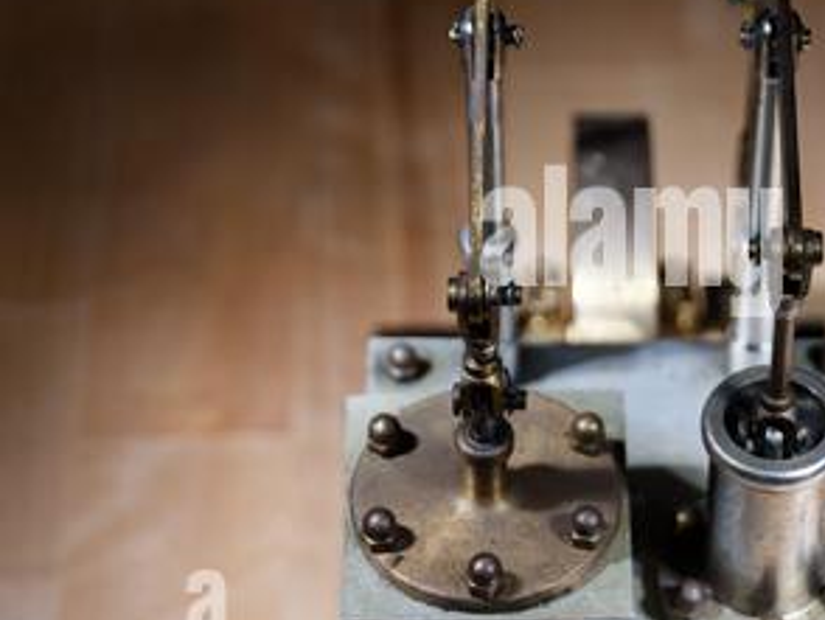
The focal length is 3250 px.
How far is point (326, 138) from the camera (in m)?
0.69
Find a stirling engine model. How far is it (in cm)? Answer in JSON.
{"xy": [624, 427], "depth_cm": 53.3}
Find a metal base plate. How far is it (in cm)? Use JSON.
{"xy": [652, 478], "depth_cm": 54.7}
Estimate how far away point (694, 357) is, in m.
0.57
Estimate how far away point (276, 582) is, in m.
0.64
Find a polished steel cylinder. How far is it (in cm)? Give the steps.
Location: (770, 495)
Opposite edges: (761, 612), (767, 371)
Span in pixels = √((767 - 761)² + (612 - 371)²) = 241 px
Real span ≈ 3.8 cm
Depth = focal length · real span / span in pixels = 3250 · 3.8 / 241 = 51.2 cm
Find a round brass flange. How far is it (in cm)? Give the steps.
Location: (489, 528)
Opposite edges: (352, 514), (621, 506)
Span in pixels = √((621 - 352)² + (514 - 506)²) = 269 px
Real span ≈ 4.3 cm
Depth = focal length · real span / span in pixels = 3250 · 4.3 / 269 = 52.0 cm
